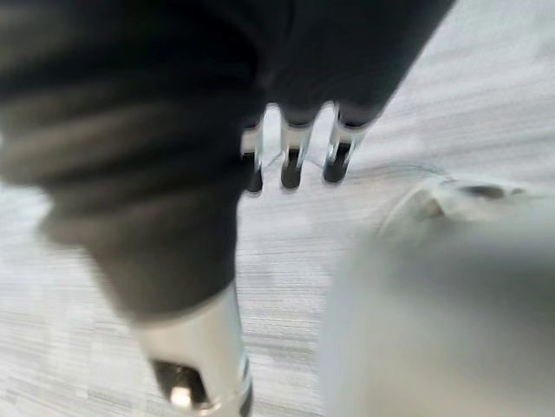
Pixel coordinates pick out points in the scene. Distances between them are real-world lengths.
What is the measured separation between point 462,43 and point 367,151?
269 mm

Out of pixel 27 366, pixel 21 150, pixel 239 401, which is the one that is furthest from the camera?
pixel 27 366

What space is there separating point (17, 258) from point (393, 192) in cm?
138.1

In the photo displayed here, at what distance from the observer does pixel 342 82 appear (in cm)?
7.6

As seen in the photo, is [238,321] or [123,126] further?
[238,321]

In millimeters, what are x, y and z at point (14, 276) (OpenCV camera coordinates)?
(-1018, 227, 1037)

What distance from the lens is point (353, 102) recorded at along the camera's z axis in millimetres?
84

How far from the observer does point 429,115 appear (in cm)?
50.2

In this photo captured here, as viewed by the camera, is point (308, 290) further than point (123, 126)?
Yes

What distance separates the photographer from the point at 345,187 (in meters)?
0.54

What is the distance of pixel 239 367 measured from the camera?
72mm

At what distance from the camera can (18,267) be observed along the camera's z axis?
3.392 ft

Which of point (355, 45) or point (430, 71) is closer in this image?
point (355, 45)

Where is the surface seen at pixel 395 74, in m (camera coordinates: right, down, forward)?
(0.037, -0.043, 0.079)

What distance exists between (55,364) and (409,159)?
1160 mm

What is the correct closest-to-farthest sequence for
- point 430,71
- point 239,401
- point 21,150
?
1. point 21,150
2. point 239,401
3. point 430,71

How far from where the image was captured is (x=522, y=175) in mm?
423

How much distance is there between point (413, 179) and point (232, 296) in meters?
0.51

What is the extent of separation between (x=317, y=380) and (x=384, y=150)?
18.02 inches

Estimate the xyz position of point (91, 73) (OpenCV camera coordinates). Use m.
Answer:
(-0.030, -0.024, 0.043)

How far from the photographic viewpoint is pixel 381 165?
51.9 centimetres

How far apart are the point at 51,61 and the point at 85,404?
3.376ft

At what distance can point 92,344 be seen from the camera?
2.557ft
